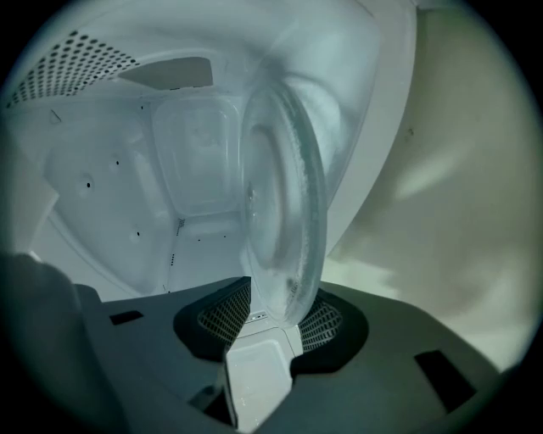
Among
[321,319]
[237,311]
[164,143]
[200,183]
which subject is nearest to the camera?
[321,319]

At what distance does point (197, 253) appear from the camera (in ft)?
0.875

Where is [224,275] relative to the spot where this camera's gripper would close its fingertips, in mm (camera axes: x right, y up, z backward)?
(-88, -66, -127)

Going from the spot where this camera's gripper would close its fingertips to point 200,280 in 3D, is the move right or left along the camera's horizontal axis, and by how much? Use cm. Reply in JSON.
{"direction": "left", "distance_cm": 13.1}

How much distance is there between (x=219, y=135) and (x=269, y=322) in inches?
13.85

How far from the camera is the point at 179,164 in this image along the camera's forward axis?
0.235 meters

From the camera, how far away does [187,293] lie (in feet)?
0.199

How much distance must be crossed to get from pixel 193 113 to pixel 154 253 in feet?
0.936

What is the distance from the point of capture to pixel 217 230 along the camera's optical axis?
31.8cm

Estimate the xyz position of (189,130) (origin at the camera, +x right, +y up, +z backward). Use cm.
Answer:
(-16.1, 16.8, -19.7)

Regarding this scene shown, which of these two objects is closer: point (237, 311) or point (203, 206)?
point (237, 311)

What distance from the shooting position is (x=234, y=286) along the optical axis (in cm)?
8.0

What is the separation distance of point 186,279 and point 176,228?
0.157m

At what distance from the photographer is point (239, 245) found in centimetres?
29.7

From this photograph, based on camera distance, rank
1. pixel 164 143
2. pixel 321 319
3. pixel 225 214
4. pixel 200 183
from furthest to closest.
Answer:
pixel 225 214 → pixel 200 183 → pixel 164 143 → pixel 321 319

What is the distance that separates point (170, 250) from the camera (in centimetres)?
24.4

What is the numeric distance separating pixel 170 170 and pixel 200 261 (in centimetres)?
21.5

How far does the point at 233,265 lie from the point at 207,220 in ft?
0.483

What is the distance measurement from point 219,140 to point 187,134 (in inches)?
2.65

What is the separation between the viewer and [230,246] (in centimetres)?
29.5

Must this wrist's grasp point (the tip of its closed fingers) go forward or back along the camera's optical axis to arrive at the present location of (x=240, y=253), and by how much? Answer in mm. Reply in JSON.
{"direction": "forward", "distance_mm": 174}

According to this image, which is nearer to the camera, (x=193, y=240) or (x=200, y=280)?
(x=200, y=280)

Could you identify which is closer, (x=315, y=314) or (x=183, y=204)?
(x=315, y=314)

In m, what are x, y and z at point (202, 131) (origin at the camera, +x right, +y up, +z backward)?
(-0.136, 0.165, -0.205)

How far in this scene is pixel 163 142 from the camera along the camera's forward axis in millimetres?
194

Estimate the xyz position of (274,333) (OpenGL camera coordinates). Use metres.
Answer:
(0.003, -0.188, -0.164)

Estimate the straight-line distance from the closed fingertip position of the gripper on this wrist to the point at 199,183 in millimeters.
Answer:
268
